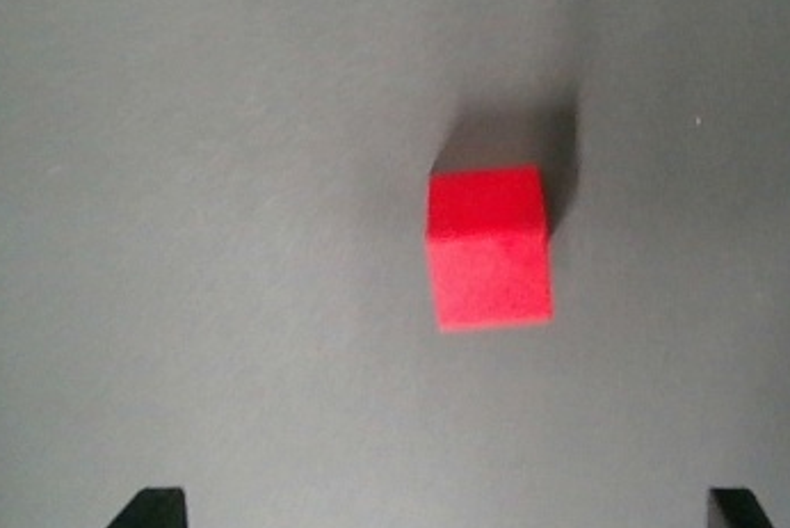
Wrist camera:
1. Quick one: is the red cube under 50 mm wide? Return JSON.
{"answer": true}
